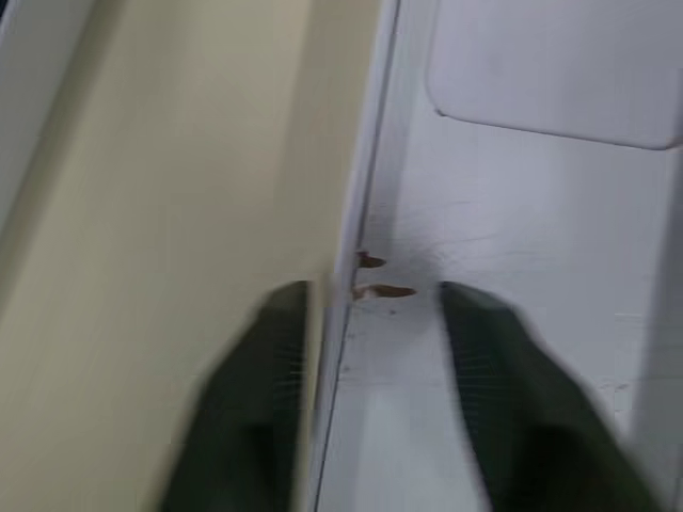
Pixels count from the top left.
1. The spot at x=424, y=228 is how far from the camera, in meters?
0.109 m
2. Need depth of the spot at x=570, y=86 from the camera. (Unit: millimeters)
112 mm
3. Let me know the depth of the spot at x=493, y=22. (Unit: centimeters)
11.2 cm
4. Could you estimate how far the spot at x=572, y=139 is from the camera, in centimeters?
11.1 cm
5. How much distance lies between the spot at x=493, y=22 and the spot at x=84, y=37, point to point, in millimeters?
115 mm
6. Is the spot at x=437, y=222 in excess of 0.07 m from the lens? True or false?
true
